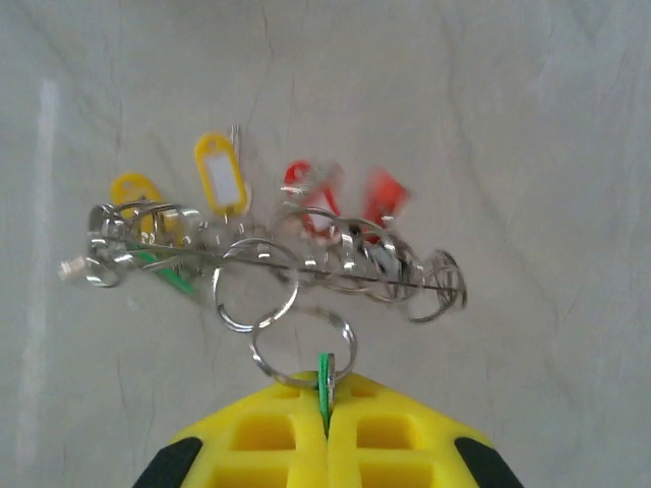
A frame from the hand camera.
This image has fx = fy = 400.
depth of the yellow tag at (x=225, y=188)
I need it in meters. 0.231 meters
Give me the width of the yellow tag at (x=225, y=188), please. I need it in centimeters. 2.2 centimeters
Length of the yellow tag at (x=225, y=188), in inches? 1.9 inches
